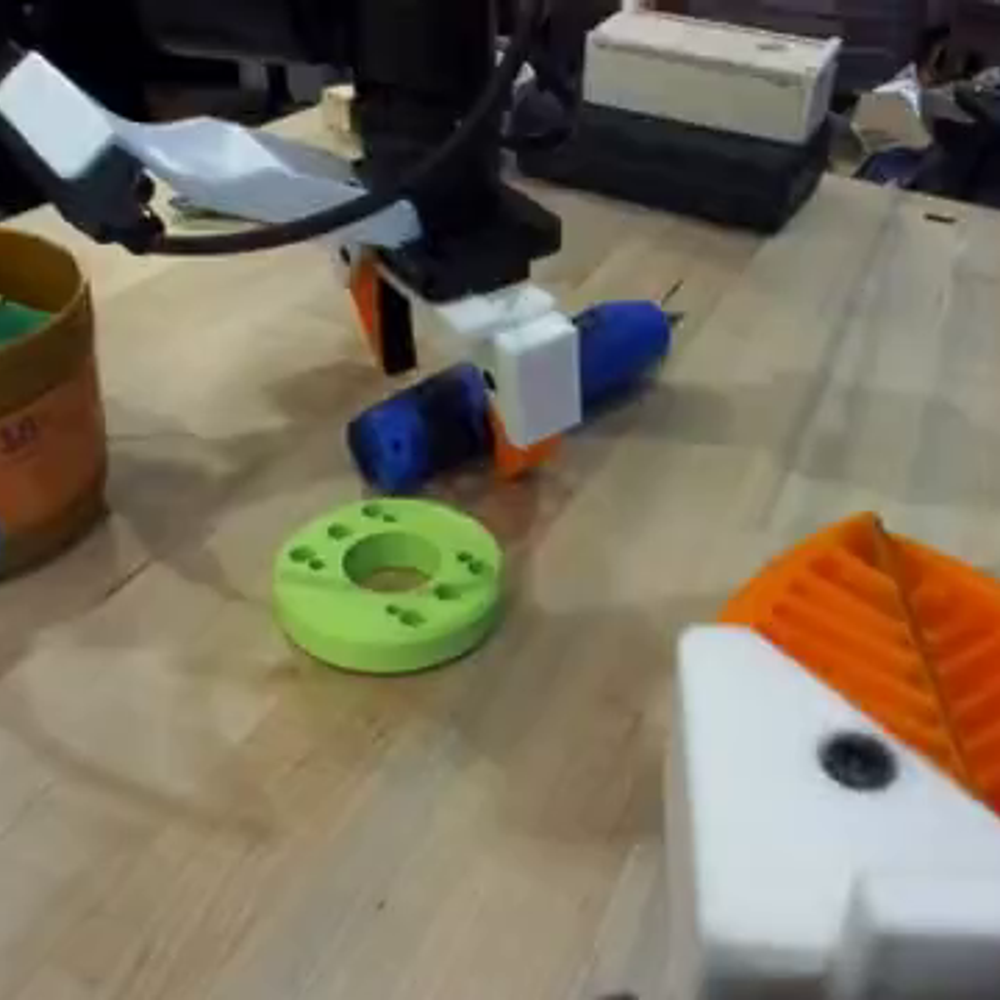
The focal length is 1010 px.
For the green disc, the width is 8 cm.
